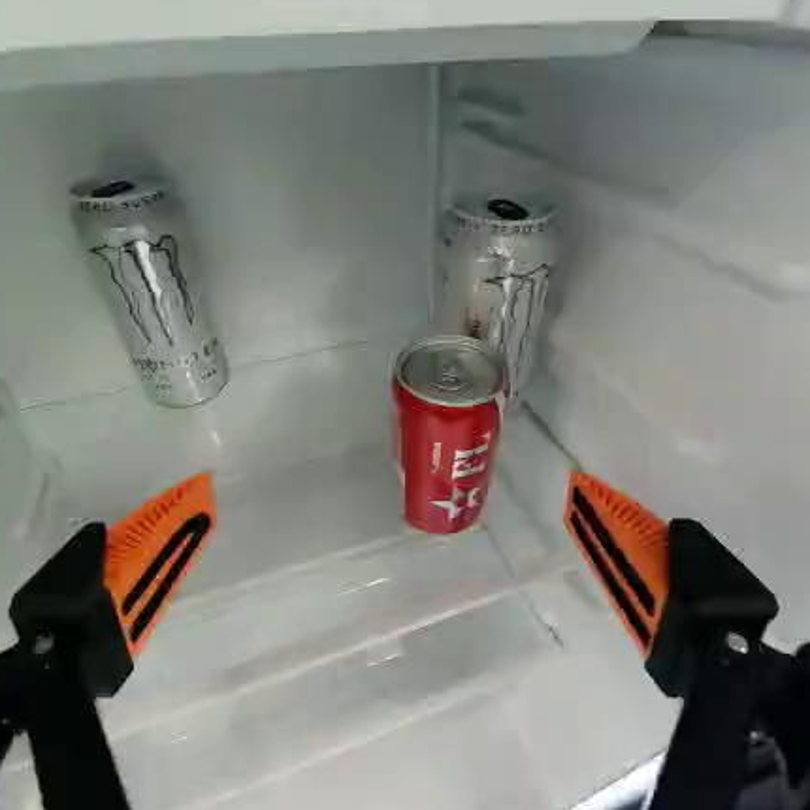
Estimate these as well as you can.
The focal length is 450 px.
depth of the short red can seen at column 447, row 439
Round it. Around 21 centimetres.
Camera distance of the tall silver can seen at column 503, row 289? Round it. Around 23 centimetres.
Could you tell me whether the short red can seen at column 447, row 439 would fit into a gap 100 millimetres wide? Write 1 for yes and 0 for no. 1
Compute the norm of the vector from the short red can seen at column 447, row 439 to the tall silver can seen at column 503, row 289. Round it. Around 9 centimetres.
